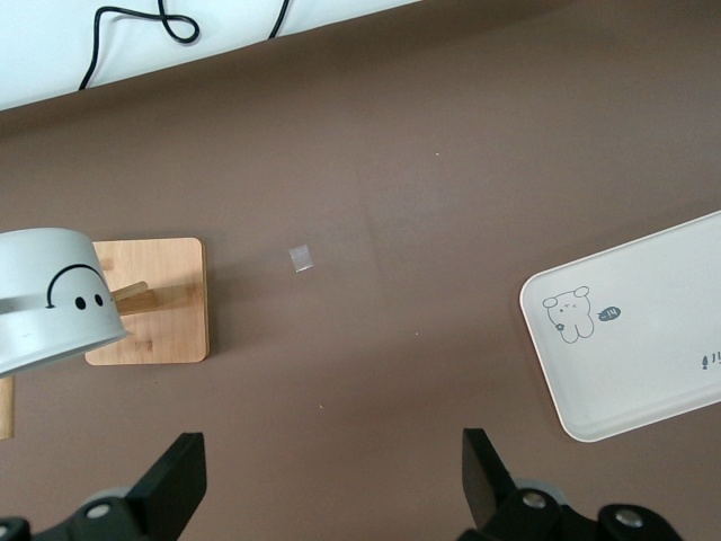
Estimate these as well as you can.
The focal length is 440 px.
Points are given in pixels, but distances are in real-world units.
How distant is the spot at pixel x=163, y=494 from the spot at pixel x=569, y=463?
Roughly 553 millimetres.
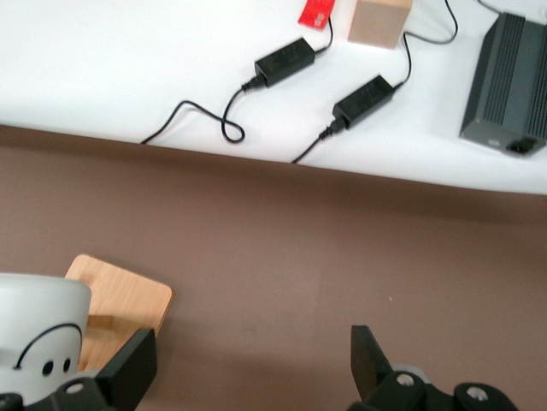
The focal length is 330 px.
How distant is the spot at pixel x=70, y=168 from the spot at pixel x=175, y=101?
Roughly 214 millimetres.
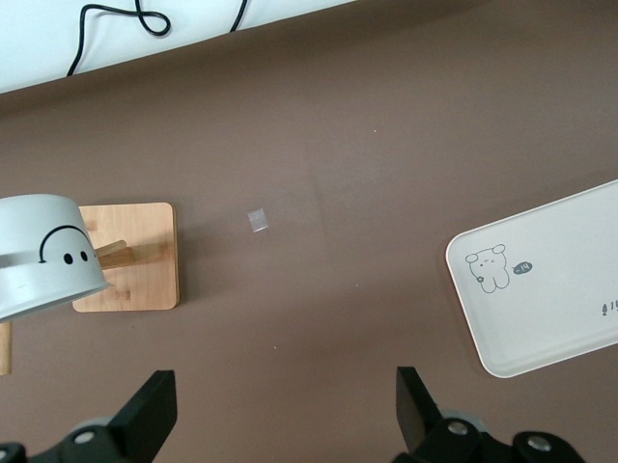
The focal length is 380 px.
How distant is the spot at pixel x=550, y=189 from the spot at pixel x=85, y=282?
Roughly 592 millimetres.
